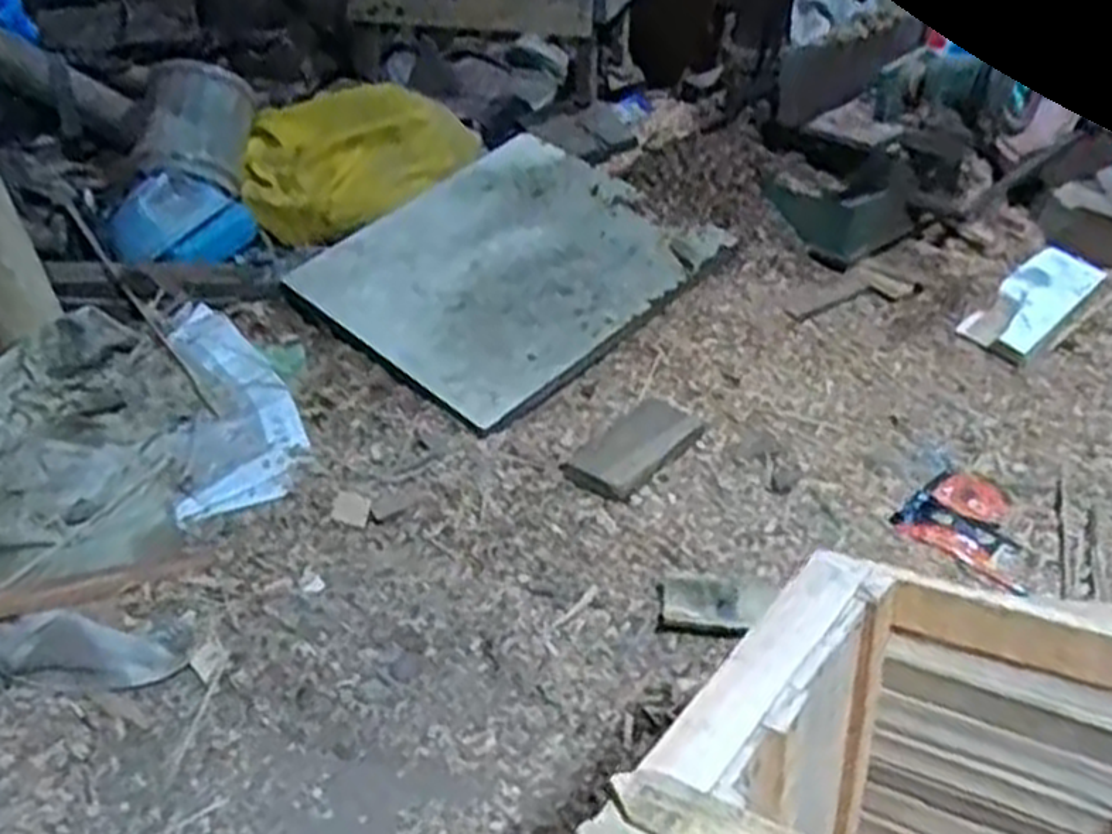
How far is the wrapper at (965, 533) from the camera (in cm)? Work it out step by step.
Opposite edges: (889, 518), (1026, 593)
Physical size ~ 14.6 cm
Size in the image = sqrt((1026 - 889)**2 + (593 - 518)**2) = 156 px
Focal length ~ 1120 px
Depth = focal length * physical size / size in the image = 1120 * 14.6 / 156 = 104.8 cm
